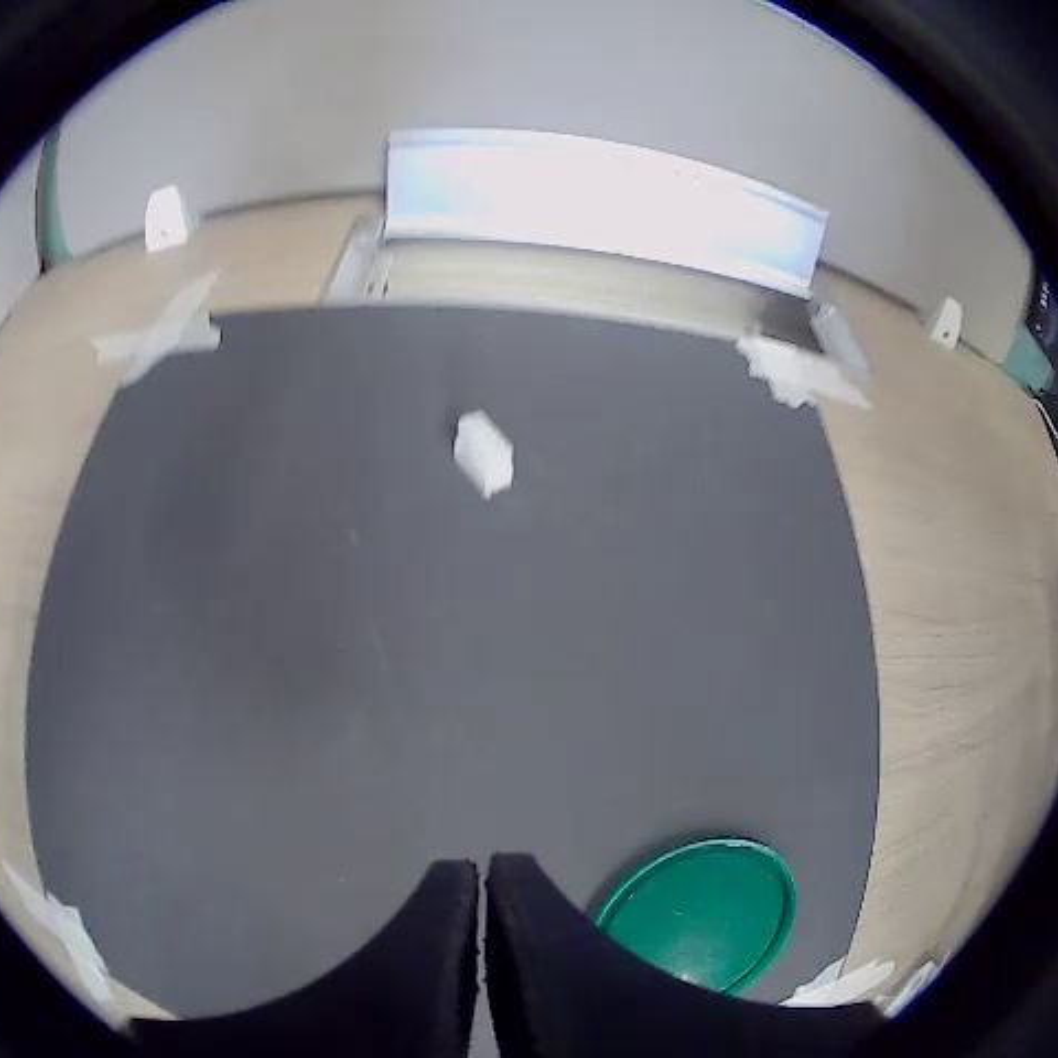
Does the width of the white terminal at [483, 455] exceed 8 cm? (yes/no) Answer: no
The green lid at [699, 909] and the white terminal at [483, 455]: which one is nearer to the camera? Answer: the green lid
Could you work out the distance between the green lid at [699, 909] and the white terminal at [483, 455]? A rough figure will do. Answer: 20 cm
